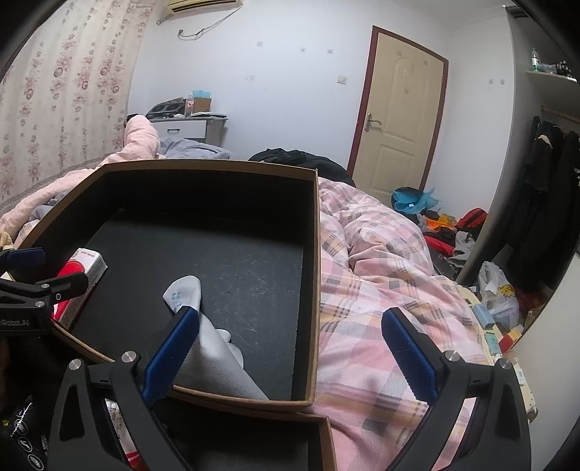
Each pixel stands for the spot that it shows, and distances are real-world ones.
The straight-line distance between point (135, 173) and point (364, 261) is 0.40 m.
Measured from the camera, the farther of point (135, 173) and point (153, 122) is point (153, 122).
How much farther point (360, 231) is than point (364, 261) from the camera: 0.07 m.
